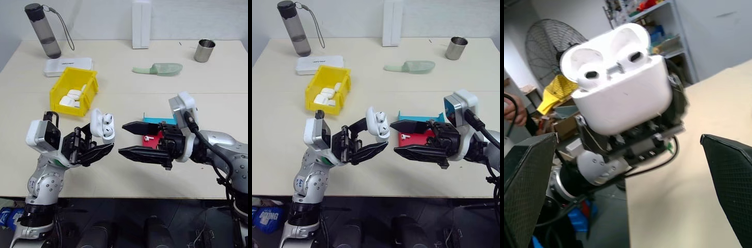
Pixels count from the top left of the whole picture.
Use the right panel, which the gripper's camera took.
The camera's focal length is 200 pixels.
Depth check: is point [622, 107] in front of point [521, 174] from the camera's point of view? no
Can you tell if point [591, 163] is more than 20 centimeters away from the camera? yes
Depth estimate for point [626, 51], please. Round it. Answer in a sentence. The camera's distance to point [626, 51] comes out to 11 centimeters.
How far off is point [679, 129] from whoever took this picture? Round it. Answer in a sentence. The range from the camera to point [679, 129] is 17 centimeters.
